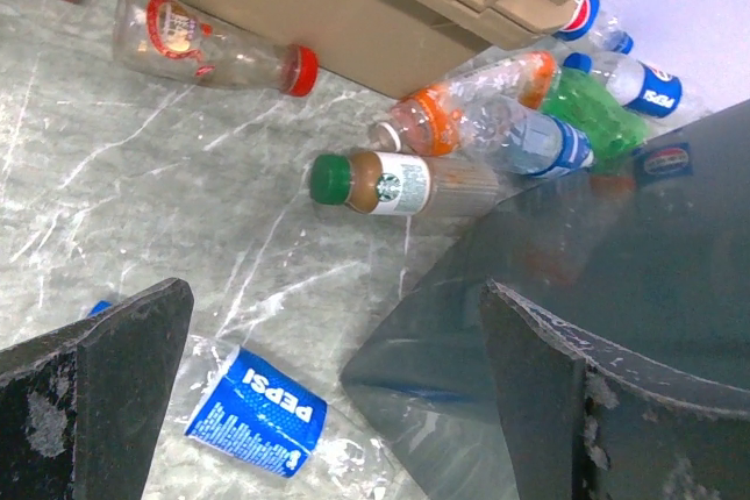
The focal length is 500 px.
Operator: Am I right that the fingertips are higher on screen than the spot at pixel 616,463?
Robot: yes
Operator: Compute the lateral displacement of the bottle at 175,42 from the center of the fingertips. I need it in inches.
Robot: left 4.6 in
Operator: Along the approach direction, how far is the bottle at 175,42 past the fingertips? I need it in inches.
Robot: 8.9 in
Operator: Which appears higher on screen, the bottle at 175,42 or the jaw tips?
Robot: the bottle at 175,42
